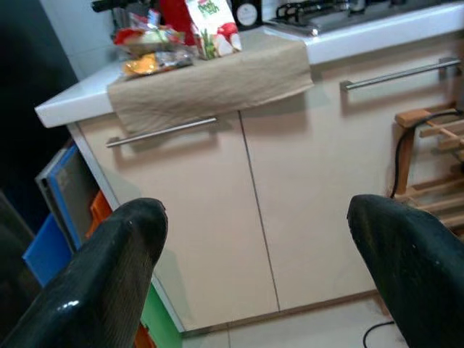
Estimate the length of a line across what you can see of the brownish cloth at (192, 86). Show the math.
Physical size ≈ 32.8 cm
Opposite edges: (113, 110), (306, 52)
Size in the image = √((306 − 113)² + (110 − 52)²) = 202 px
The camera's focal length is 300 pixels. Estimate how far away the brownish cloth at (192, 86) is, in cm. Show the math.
Depth = focal length × physical size ÷ size in the image = 300 × 32.8 ÷ 202 = 48.7 cm
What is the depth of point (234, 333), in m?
0.889
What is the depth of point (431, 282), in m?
0.063
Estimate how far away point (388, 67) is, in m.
0.516
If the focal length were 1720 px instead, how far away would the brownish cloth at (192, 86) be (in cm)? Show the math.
Depth = focal length × physical size ÷ size in the image = 1720 × 32.8 ÷ 202 = 279.3 cm
